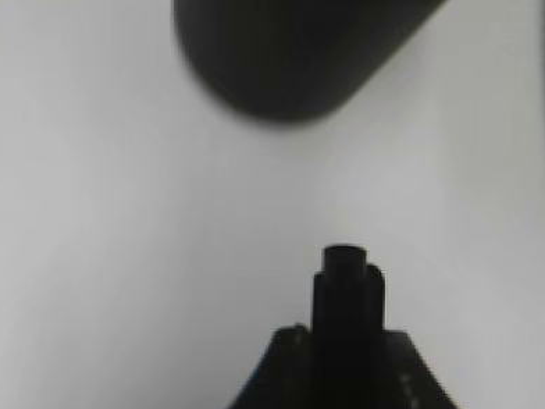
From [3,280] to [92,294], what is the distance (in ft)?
0.082

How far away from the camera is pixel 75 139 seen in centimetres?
21.5

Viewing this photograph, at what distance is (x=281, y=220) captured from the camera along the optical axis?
0.227 metres

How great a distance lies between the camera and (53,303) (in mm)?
211

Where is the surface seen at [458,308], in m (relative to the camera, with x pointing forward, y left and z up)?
(0.239, -0.066, -0.037)

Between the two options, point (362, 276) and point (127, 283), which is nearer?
point (362, 276)

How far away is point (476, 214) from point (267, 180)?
0.078m

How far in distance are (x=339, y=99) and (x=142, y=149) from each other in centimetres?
6.5

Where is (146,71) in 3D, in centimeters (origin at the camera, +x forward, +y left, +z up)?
(22.1, 4.0, 4.2)

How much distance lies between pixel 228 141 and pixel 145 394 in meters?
0.083

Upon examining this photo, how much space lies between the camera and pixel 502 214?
9.66 inches

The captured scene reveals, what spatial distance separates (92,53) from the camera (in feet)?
0.714

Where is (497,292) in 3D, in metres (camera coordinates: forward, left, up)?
(0.243, -0.081, -0.032)

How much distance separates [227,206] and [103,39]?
2.54 inches

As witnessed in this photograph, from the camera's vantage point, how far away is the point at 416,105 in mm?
241

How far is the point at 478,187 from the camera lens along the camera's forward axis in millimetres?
244

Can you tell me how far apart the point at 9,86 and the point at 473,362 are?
17.7 centimetres

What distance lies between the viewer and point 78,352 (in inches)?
8.32

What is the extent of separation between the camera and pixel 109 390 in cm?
21.2
